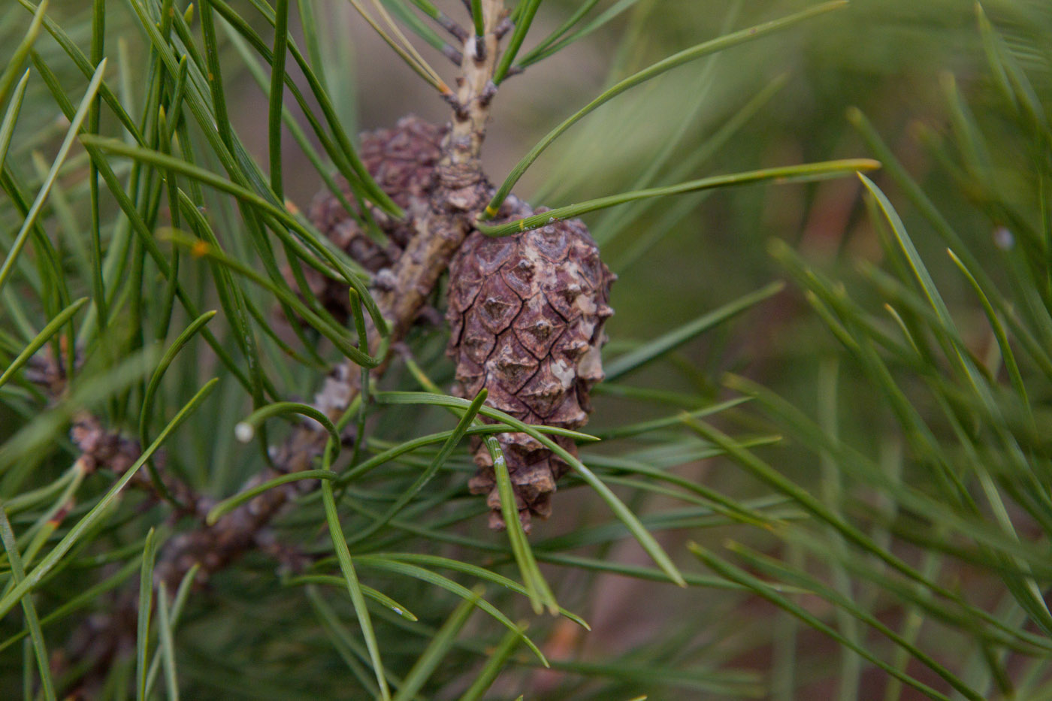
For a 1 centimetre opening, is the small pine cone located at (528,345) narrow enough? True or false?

False.

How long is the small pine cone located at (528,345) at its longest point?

4 centimetres.

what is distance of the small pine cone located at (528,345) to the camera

13 centimetres.

